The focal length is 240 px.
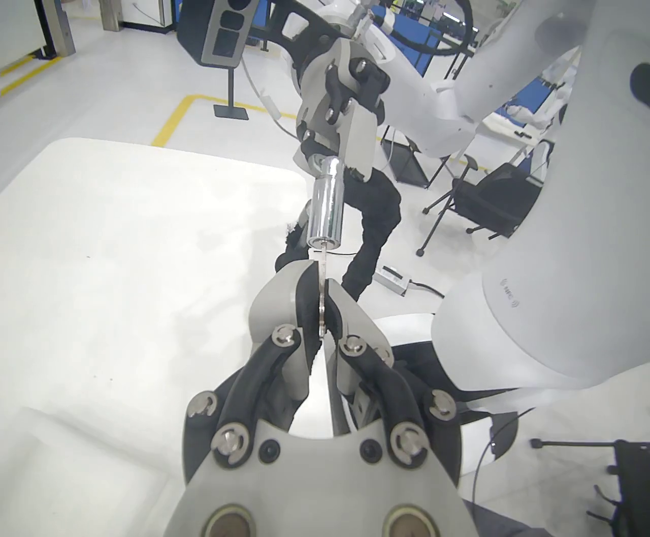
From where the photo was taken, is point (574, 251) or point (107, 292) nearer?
point (574, 251)

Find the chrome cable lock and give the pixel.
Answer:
(325, 208)

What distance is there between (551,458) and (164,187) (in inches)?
79.27

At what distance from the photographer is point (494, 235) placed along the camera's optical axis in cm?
216.0

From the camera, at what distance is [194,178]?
1.763ft

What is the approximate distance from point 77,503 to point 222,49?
0.42 metres

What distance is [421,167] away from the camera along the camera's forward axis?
2.55 m

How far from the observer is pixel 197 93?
7.426 feet

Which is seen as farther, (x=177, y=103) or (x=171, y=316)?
(x=177, y=103)

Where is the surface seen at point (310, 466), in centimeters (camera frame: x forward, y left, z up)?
(5.6, 0.3, -4.4)

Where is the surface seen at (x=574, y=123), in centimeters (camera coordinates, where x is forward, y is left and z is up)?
(19.6, -22.9, 14.2)

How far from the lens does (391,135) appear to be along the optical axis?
2728 mm

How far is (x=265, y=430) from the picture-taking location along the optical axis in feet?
0.21

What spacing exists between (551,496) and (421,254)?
1523mm

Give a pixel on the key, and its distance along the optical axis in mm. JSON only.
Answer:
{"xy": [322, 305], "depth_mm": 119}

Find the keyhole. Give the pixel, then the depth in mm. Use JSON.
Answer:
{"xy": [322, 245], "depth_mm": 130}

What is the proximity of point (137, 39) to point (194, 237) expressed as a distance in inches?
161.39

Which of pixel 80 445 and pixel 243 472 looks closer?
pixel 243 472

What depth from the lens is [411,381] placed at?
81 mm

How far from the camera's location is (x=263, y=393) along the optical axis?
0.07m
